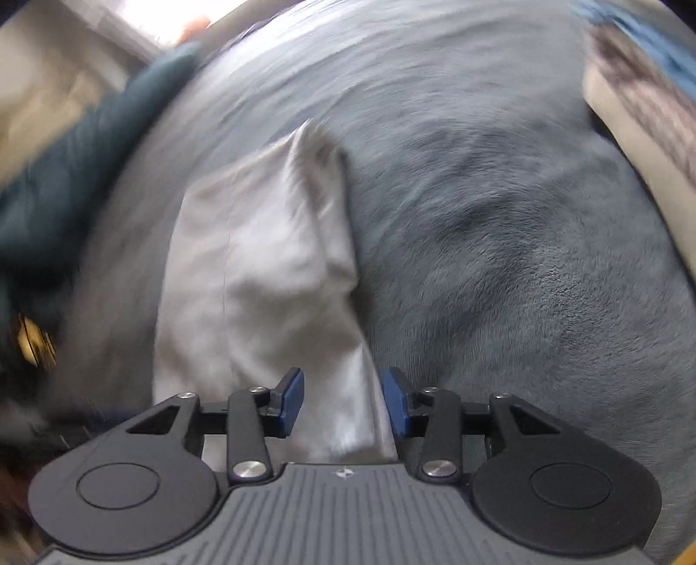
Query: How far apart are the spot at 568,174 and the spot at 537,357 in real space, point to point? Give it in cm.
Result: The distance is about 13.9 centimetres.
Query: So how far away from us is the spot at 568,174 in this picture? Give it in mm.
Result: I'd estimate 187 millimetres.
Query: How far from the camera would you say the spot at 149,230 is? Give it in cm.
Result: Roughly 47.2 centimetres from the viewpoint.
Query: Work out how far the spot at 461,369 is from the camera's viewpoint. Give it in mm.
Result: It's roughly 179 millimetres from the lens.
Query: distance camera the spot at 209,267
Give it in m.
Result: Roughly 0.260 metres.
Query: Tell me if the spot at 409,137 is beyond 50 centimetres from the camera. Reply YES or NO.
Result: NO.
